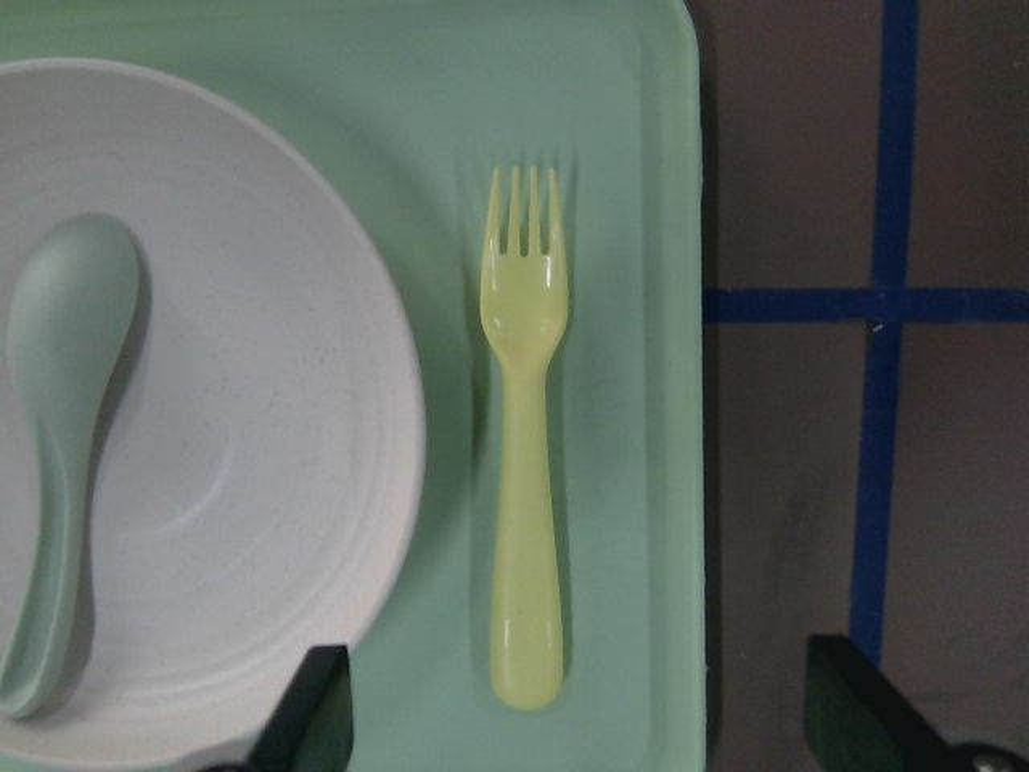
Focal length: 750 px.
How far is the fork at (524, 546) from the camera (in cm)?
21.8
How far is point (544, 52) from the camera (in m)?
0.210
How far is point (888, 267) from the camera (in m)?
0.210
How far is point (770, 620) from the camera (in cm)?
22.1
